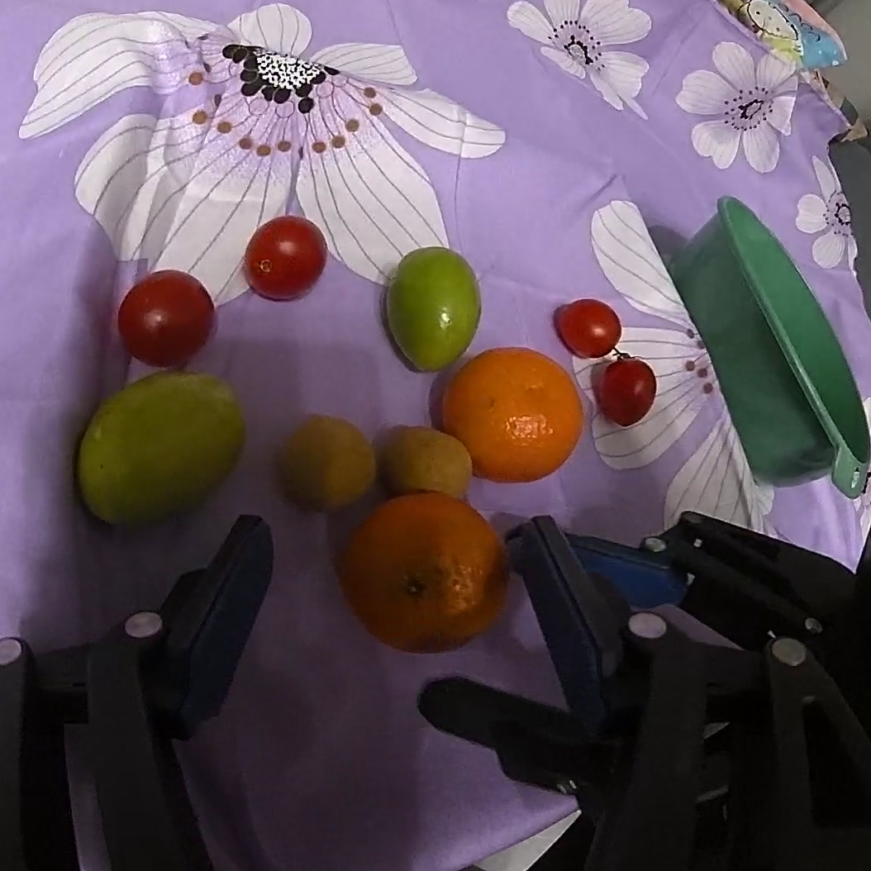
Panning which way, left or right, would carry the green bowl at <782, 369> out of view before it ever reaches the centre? left
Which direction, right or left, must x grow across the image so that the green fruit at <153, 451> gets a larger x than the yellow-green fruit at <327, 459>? left
